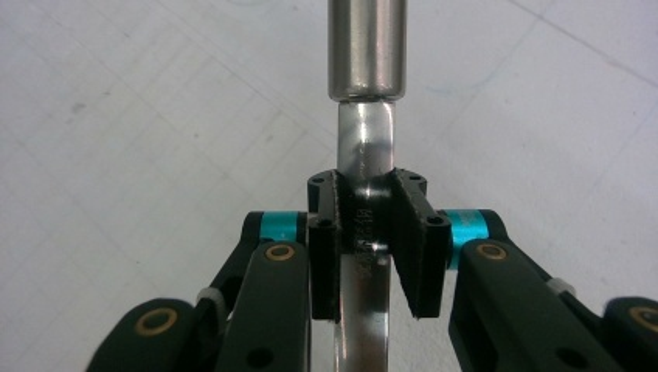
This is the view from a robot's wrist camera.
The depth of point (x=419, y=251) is 7.4 cm.
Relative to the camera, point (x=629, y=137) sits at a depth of 16.6 cm.
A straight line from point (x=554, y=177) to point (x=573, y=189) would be 1.0 cm long.
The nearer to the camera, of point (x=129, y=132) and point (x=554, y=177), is point (x=554, y=177).
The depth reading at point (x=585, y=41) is 17.8 cm.
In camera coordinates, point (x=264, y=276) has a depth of 6.2 cm.
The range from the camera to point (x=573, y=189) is 16.5 cm.
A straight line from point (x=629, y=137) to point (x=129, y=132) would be 27.1 cm long.
